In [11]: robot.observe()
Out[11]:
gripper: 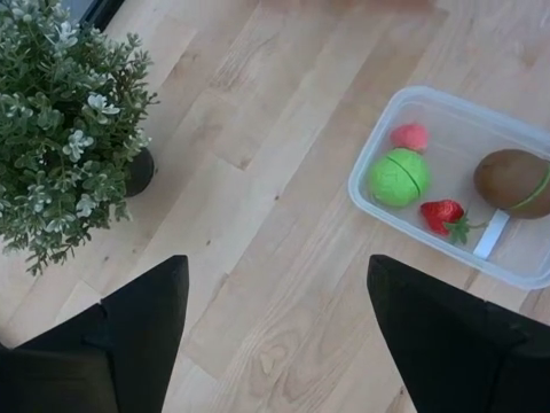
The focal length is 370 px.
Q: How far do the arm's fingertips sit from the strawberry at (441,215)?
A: Something like 26.9 cm.
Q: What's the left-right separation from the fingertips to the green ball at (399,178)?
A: From here, 12.2 cm to the right.
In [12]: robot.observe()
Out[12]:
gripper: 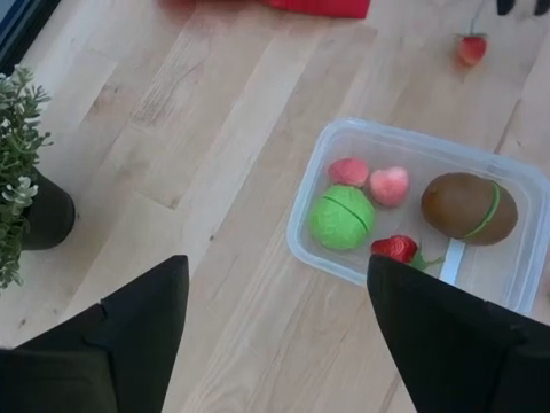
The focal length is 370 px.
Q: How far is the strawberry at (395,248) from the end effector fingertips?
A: I estimate 20.9 cm.
